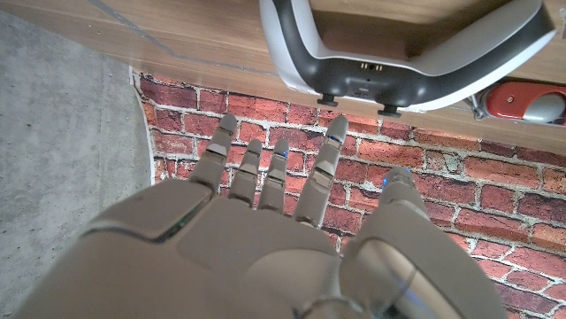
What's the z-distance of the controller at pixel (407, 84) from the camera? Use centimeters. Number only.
13.7
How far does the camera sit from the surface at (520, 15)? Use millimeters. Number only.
99
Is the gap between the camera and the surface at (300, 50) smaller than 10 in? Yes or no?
Yes.
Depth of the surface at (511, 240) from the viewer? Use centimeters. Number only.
52.4
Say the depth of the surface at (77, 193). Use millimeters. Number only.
424
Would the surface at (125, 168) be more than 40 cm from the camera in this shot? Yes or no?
Yes.
